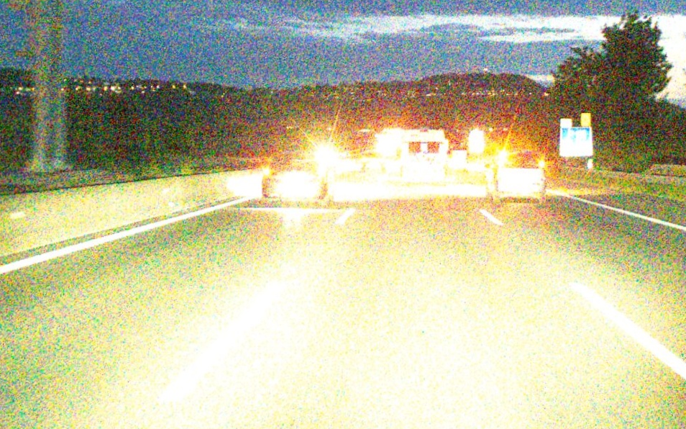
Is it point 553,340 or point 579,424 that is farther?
point 553,340

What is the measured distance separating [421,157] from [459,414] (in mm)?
43753

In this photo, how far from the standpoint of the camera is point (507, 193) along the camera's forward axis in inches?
1392

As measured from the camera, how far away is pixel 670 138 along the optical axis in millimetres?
64941

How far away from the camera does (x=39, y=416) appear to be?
692 cm

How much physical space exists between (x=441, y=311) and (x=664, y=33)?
71099mm

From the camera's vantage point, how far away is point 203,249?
18013mm

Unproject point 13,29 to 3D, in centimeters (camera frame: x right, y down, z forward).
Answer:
(-630, -338, 2258)

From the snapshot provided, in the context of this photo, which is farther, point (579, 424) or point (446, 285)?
point (446, 285)

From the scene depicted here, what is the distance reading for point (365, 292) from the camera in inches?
511

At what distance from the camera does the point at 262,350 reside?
9105 millimetres

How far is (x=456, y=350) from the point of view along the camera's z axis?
909cm

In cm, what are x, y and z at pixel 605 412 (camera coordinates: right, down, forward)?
(157, 113, 692)

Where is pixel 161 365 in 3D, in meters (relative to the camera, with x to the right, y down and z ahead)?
(-1.30, 1.03, 8.54)

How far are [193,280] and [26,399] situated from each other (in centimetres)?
652

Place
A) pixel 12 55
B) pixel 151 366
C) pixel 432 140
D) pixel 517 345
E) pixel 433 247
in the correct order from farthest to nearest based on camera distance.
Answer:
pixel 432 140 > pixel 12 55 > pixel 433 247 > pixel 517 345 > pixel 151 366

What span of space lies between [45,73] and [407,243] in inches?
319

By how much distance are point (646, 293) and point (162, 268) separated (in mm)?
6167

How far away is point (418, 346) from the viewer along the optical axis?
9.33 metres

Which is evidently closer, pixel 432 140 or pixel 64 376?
pixel 64 376

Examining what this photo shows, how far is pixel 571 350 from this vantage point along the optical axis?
9216 mm

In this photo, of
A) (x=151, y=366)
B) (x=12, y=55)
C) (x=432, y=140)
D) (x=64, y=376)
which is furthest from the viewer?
(x=432, y=140)

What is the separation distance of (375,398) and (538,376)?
1369mm
